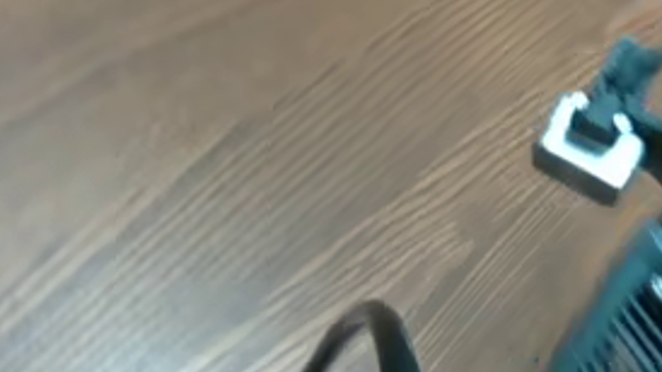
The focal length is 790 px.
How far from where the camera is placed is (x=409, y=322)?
1.811ft

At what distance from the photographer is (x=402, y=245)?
0.58 m

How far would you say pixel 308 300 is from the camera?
547mm

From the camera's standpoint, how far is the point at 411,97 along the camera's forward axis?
66.4 cm

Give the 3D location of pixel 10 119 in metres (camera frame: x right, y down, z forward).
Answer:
(-0.219, -0.044, 0.579)

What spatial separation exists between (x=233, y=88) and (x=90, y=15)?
4.78 inches

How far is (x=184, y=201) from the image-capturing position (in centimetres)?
57.0

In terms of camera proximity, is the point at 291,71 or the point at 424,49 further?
the point at 424,49

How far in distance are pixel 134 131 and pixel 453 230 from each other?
24.5cm

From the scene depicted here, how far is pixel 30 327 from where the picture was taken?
0.50 m

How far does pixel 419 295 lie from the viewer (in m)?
0.56

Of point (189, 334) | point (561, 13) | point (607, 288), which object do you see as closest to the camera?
point (607, 288)

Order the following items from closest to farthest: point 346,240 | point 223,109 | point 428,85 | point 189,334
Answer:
1. point 189,334
2. point 346,240
3. point 223,109
4. point 428,85

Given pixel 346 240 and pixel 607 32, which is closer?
pixel 346 240

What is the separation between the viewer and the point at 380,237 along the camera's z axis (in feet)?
1.92

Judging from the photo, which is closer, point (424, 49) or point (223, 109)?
point (223, 109)

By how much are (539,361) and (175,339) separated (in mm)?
257

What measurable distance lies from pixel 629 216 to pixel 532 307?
13.8cm

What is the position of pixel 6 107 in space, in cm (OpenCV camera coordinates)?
(-22.4, -5.3, 58.3)

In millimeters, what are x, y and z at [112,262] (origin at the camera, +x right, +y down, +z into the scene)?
(-142, 51, 536)

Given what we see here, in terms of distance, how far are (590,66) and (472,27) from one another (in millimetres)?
120

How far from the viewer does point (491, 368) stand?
0.55m

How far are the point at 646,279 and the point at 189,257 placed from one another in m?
0.35
